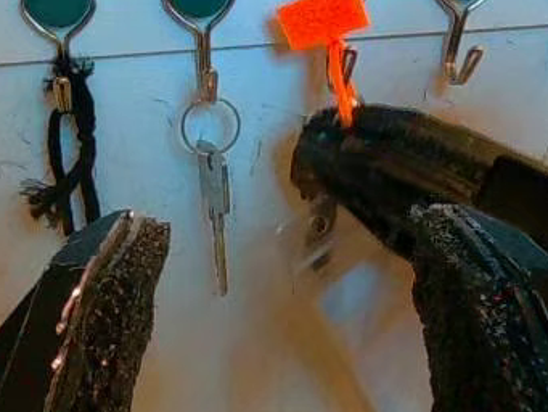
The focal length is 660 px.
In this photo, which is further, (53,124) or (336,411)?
(336,411)

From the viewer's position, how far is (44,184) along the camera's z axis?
7.86 inches

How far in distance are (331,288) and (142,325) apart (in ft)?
0.454

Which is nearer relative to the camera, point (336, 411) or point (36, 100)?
point (36, 100)

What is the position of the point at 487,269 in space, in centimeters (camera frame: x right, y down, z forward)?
(2.7, 0.8, 8.6)

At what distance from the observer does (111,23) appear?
186mm

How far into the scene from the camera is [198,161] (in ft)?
0.680

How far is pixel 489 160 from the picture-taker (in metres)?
0.162

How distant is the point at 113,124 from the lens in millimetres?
199

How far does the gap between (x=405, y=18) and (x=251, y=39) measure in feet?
0.165

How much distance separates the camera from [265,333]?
234 millimetres

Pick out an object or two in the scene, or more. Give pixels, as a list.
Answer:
- black cord (69, 153)
- ring (230, 144)

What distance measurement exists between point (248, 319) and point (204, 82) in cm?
8.4

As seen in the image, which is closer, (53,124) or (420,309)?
(420,309)

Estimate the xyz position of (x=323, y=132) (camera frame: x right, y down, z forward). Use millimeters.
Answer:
(14, -21, 191)

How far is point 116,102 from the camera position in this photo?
0.197 m

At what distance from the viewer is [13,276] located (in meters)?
0.208
